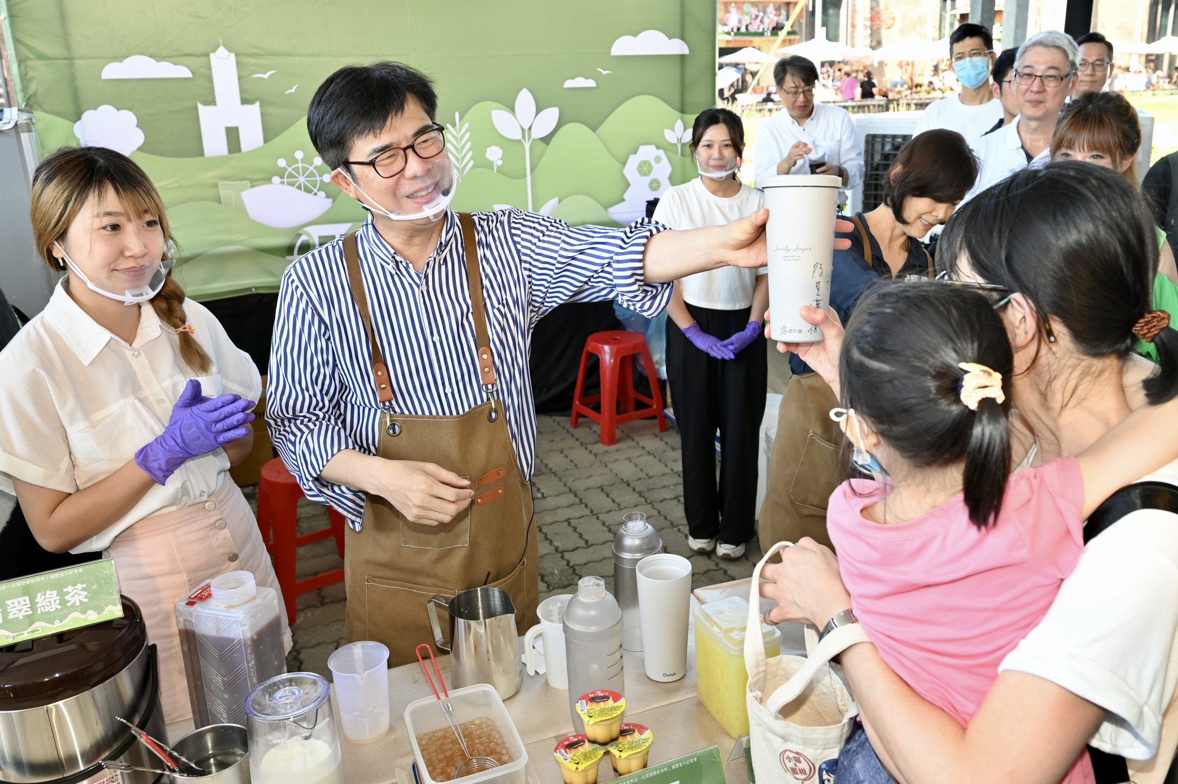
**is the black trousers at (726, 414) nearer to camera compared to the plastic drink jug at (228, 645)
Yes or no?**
no

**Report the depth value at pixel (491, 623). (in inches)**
Estimated at 65.1 in.

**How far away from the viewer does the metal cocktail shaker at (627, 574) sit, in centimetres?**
176.3 cm.

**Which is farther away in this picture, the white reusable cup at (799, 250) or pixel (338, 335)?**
pixel (338, 335)

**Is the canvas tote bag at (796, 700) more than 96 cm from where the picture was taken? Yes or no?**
yes

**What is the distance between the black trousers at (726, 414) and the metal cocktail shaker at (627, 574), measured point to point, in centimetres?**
roughly 193.0 cm

